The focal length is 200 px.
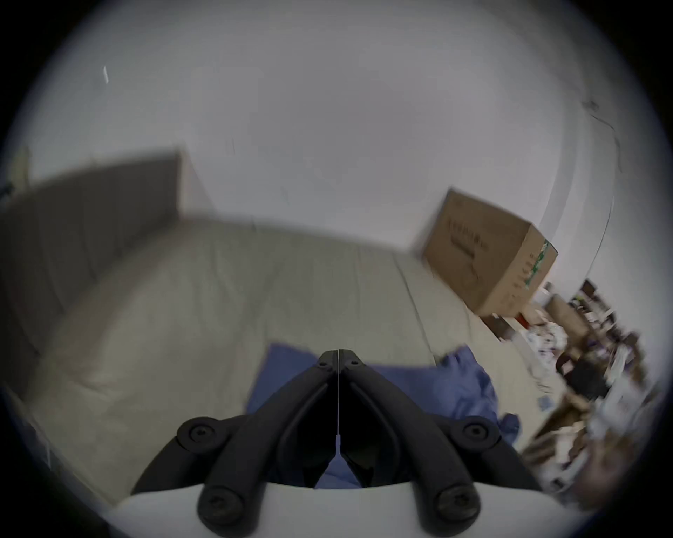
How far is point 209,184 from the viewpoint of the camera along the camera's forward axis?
0.84 metres

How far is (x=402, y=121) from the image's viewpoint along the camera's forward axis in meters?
0.82

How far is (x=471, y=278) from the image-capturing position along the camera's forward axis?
84.3cm

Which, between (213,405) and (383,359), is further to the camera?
(383,359)

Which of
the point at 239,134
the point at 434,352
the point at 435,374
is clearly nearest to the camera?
the point at 435,374

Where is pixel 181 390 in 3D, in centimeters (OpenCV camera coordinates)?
(-27.9, 21.6, 24.3)

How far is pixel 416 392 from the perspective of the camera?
0.38 meters

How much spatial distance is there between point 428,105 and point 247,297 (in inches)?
49.96

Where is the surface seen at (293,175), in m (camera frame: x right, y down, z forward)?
(-0.212, -0.471, 0.905)

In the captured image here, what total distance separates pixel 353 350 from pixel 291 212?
0.79 m

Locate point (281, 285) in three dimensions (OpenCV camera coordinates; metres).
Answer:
(-0.171, 0.047, 0.601)

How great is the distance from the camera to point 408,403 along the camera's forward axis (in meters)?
0.06

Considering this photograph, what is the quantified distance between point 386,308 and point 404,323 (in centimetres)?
8.0

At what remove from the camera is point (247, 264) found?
648 millimetres

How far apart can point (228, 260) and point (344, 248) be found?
55.7cm

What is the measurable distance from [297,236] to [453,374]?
86.9 centimetres

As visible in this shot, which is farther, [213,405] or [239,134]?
[239,134]

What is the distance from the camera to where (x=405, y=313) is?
0.64 m

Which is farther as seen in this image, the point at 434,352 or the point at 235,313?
the point at 434,352

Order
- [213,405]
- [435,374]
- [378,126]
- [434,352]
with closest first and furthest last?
[213,405] < [435,374] < [434,352] < [378,126]

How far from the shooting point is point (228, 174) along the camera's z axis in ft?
2.74

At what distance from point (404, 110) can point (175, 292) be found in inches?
49.75

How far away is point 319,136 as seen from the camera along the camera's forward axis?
82.7 centimetres
